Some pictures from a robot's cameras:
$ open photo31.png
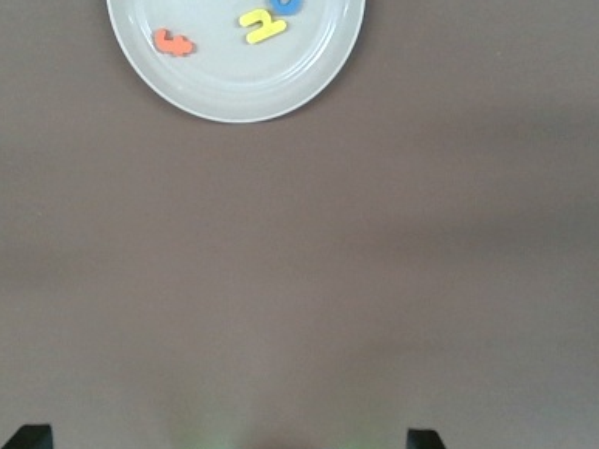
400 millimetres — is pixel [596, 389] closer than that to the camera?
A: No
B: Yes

A

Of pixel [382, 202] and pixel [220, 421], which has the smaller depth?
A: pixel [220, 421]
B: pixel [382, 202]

B

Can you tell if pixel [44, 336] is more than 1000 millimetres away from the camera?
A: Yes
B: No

B

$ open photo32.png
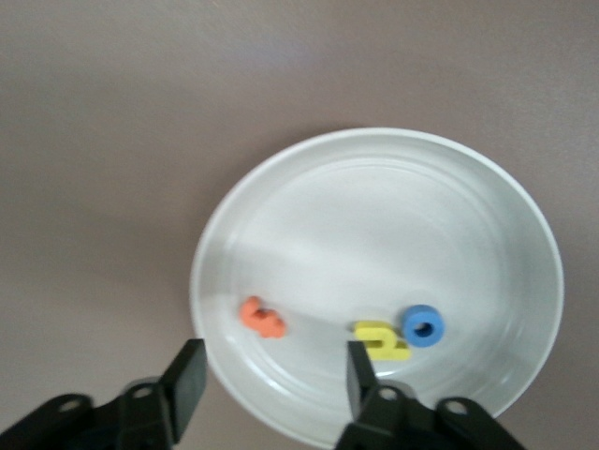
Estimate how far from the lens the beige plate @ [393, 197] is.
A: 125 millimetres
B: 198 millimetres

B

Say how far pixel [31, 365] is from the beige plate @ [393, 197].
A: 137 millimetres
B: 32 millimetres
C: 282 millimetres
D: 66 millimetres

C

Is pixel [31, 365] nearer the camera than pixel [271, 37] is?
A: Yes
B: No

B

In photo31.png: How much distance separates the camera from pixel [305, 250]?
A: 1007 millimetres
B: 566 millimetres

B

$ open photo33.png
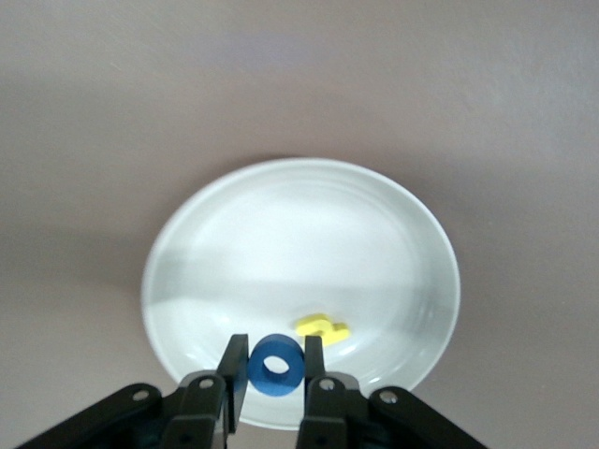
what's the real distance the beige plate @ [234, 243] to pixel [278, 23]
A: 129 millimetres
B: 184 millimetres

A

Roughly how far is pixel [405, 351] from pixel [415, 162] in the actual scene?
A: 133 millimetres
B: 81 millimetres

A

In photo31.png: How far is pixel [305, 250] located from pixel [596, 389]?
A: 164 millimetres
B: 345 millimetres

B

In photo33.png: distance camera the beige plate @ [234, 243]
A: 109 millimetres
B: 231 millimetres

B

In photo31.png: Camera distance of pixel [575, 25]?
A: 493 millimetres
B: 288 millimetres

A

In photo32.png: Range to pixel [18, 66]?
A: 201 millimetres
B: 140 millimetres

A

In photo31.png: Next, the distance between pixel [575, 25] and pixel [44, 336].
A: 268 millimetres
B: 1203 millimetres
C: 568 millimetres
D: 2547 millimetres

C

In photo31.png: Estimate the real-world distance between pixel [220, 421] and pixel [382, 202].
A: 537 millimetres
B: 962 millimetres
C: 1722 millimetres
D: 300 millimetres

D

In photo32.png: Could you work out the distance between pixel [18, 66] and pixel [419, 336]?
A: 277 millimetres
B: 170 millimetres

A

